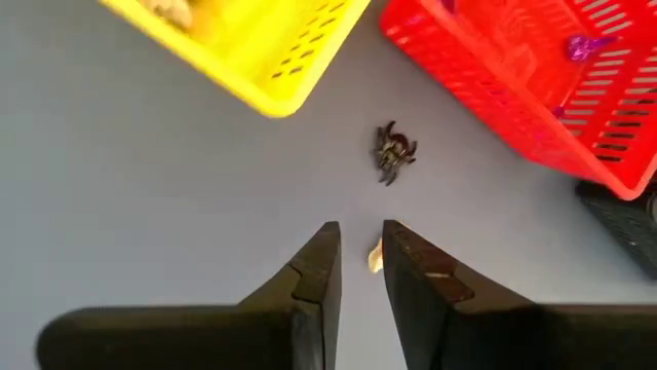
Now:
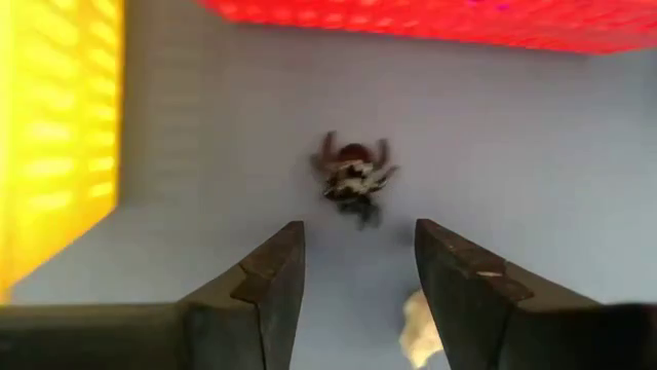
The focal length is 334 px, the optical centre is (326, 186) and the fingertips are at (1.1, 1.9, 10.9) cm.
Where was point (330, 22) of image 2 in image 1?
[440, 75]
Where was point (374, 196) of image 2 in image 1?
[399, 168]
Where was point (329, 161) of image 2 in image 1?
[386, 135]
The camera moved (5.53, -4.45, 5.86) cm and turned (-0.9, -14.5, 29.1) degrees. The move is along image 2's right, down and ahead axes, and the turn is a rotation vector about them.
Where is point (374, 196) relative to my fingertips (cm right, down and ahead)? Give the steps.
In image 1: (399, 168)
Lens distortion: small
Corrected for the turn = (399, 168) rotated by (0.9, 14.5, -29.1) degrees = (469, 103)
Parallax in x = 469 - 374 = 95 px
Pixels from centre = 469 - 326 = 143 px
Depth = (focal length × move right - pixels from centre × move ahead) / parallax = (334 × 5.53 - 143 × 5.86) / 95 = (1847.02 - 837.98) / 95 = 1009.04 / 95 = 10.6 cm
Right of the camera = (x - centre x) × depth / focal length = (374 - 326) × 10.6 / 334 = 1.5 cm
Down from the camera = (y - centre y) × depth / focal length = (196 - 186) × 10.6 / 334 = 0.3 cm
From the fingertips = (right, down, depth) - fingertips = (1.5, 0.3, 10.6) - (1.1, 1.9, 10.9) = (0.4, -1.6, -0.3) cm
Between the fingers? maybe
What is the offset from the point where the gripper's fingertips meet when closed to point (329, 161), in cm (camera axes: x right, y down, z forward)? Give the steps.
In image 1: (386, 135)
Lens distortion: small
Corrected for the turn = (386, 135) rotated by (0.9, 14.5, -29.1) degrees = (438, 80)
Parallax in x = 438 - 329 = 109 px
Pixels from centre = 438 - 326 = 112 px
Depth = (focal length × move right - pixels from centre × move ahead) / parallax = (334 × 5.53 - 112 × 5.86) / 109 = (1847.02 - 656.32) / 109 = 1190.7 / 109 = 10.9 cm
Right of the camera = (x - centre x) × depth / focal length = (329 - 326) × 10.9 / 334 = 0.1 cm
Down from the camera = (y - centre y) × depth / focal length = (161 - 186) × 10.9 / 334 = -0.8 cm
From the fingertips = (right, down, depth) - fingertips = (0.1, -0.8, 10.9) - (1.1, 1.9, 10.9) = (-1.0, -2.7, 0.0) cm
Between the fingers? no
